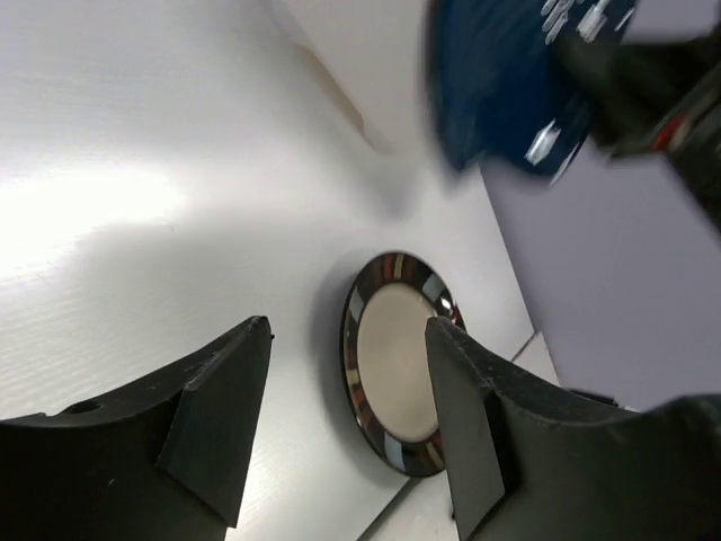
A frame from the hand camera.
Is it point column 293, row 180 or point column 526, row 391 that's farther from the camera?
point column 293, row 180
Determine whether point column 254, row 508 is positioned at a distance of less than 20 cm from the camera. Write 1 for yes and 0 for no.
0
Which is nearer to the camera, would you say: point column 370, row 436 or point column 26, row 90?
point column 26, row 90
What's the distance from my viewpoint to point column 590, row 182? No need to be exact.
68 cm
